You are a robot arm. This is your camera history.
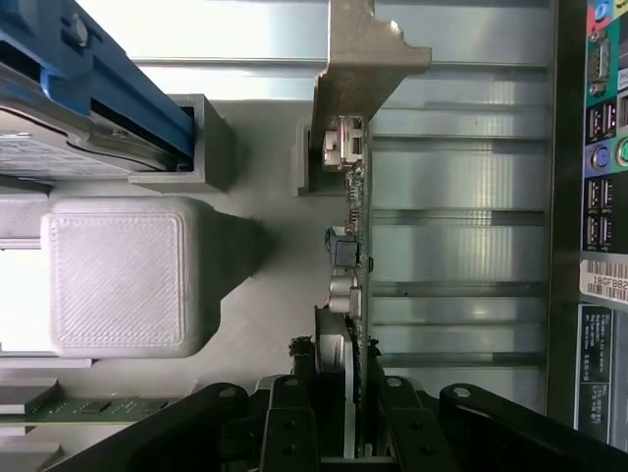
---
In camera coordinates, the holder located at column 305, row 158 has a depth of 17 centimeters.
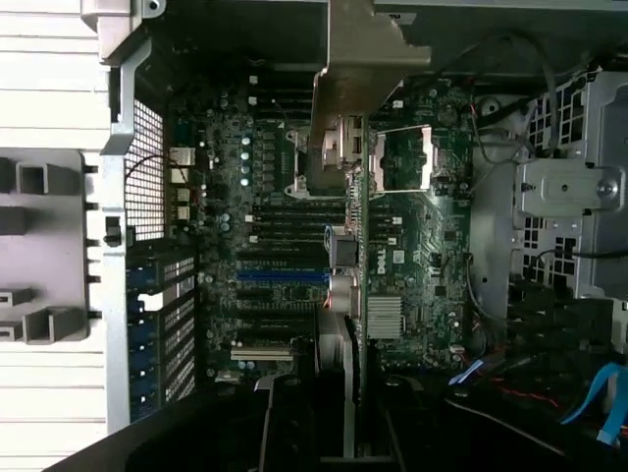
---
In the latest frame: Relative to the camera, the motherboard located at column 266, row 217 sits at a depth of 40 centimeters.
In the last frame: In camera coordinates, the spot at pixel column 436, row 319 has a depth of 41 centimeters.
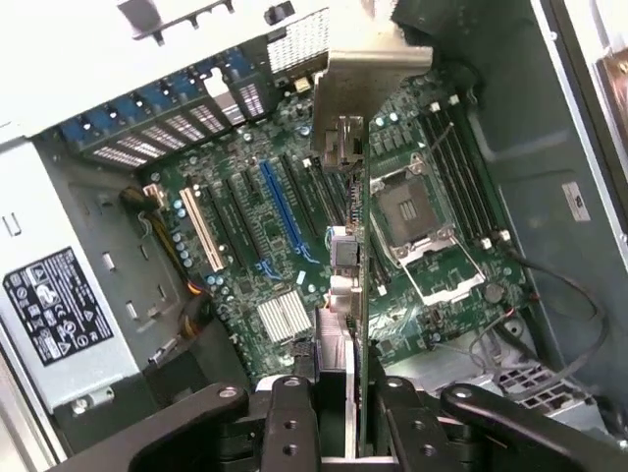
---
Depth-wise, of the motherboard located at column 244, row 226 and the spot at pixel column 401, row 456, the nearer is the spot at pixel column 401, row 456.
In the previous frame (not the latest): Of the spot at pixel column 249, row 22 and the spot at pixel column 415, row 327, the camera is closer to the spot at pixel column 249, row 22.
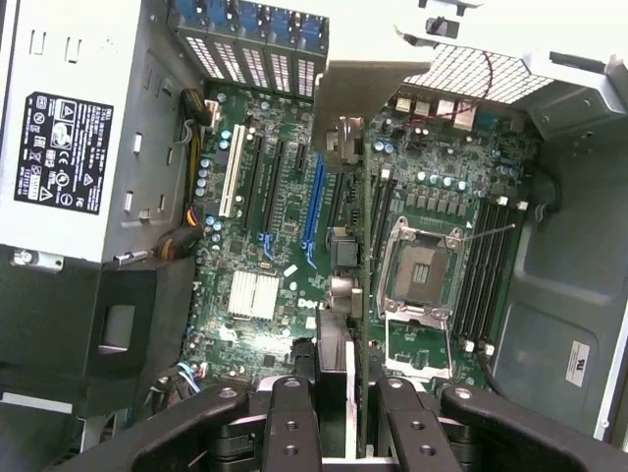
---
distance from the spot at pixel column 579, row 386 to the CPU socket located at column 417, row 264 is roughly 16 centimeters
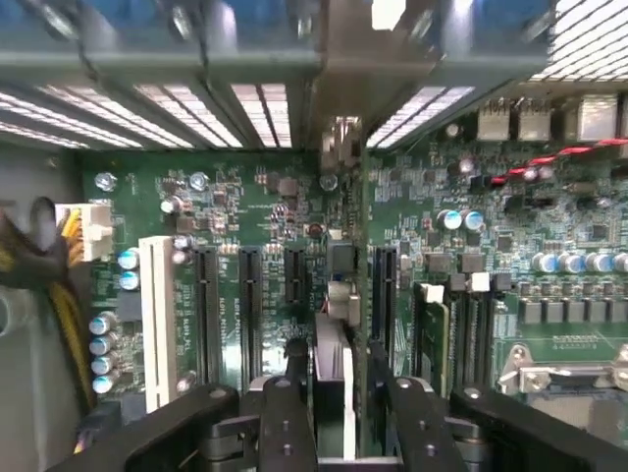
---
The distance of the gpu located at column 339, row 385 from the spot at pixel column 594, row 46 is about 12 centimeters.
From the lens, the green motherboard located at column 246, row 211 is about 18 centimeters away.
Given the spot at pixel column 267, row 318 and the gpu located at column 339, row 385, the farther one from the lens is the spot at pixel column 267, row 318.
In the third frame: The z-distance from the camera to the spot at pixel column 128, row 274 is 29 centimeters.
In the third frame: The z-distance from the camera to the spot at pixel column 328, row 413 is 12 centimeters.
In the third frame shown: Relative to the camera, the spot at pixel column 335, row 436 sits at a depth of 12 centimeters.
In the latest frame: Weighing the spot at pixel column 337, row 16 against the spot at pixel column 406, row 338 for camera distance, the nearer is the spot at pixel column 337, row 16.
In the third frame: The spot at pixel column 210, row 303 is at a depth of 35 centimeters.
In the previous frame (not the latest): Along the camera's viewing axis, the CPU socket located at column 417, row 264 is 38 centimeters out.
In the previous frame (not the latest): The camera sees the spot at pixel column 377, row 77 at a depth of 9 centimeters.
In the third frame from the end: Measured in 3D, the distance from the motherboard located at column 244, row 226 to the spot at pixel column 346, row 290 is 26 centimeters.
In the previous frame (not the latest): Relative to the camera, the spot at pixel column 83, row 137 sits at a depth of 22 centimeters.
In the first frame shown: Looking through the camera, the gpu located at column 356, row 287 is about 14 centimeters away.
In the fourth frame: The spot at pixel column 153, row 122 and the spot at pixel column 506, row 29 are 23 centimeters apart.
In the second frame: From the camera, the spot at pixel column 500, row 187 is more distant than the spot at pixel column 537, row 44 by 10 centimeters.
